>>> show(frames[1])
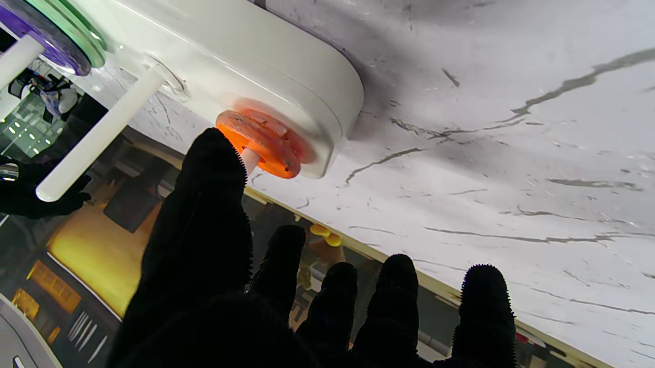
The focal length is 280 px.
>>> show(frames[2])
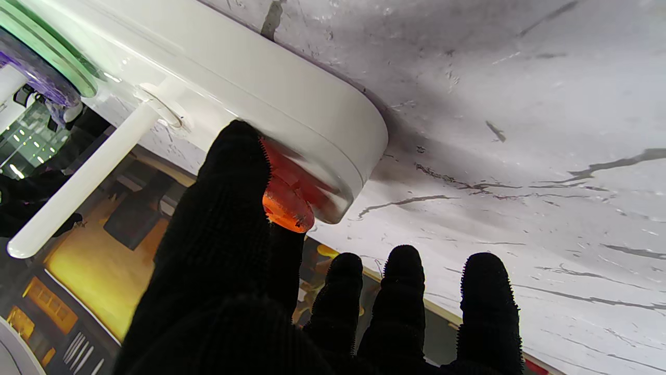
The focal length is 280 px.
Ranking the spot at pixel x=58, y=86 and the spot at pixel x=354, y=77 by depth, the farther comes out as the spot at pixel x=58, y=86.
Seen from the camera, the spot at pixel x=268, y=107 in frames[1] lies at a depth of 4.9 in.
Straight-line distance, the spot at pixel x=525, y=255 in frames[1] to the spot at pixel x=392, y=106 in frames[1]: 5.6 in.
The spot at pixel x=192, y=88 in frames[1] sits 6.0 in from the camera.
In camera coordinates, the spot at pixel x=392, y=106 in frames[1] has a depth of 5.2 in.
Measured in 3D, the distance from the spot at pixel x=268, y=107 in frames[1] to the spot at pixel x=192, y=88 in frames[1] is 2.3 in.
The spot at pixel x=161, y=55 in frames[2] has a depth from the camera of 3.9 in.
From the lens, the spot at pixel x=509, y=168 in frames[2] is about 3.8 in away.
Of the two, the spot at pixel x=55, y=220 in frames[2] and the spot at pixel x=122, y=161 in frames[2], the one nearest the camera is the spot at pixel x=55, y=220 in frames[2].
